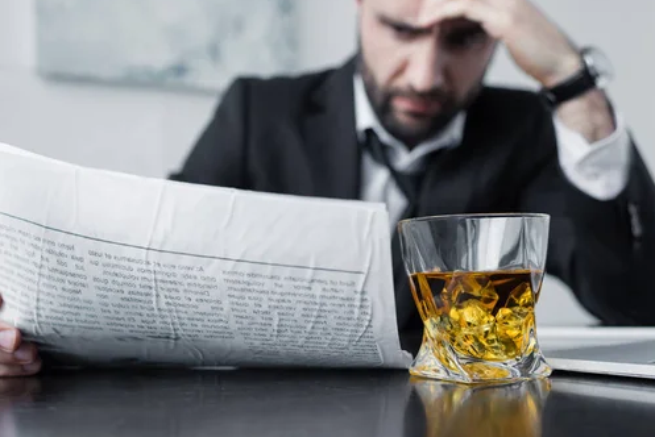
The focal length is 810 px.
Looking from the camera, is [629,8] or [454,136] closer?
[454,136]

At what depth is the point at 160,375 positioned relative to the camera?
62 cm

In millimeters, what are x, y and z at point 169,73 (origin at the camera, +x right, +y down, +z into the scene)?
(-384, -354, 1967)

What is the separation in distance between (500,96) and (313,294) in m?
1.31

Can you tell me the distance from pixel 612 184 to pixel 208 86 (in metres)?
1.04

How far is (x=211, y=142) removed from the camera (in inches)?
66.1

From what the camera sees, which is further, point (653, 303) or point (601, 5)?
point (601, 5)

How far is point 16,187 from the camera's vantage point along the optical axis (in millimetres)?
540

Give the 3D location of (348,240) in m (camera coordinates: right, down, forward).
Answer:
(0.01, 0.01, 0.55)

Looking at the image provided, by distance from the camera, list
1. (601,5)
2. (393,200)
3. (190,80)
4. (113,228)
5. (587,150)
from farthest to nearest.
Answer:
(601,5) → (190,80) → (393,200) → (587,150) → (113,228)

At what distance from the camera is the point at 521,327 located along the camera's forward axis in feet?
1.75

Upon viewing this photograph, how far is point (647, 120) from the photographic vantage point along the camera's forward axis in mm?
2848

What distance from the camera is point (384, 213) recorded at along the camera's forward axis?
1.82ft

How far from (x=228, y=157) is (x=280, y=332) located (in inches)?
43.1

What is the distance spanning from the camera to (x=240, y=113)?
5.47 feet

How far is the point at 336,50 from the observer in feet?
7.35

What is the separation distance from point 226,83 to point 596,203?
1004 mm

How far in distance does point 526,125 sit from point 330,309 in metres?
1.22

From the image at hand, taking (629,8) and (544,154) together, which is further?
(629,8)

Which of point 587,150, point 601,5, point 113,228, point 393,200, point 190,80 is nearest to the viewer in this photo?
point 113,228

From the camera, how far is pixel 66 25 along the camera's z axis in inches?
72.0

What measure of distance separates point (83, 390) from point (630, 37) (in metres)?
2.70

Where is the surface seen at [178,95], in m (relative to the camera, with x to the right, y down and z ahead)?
(-0.37, -0.30, 2.00)
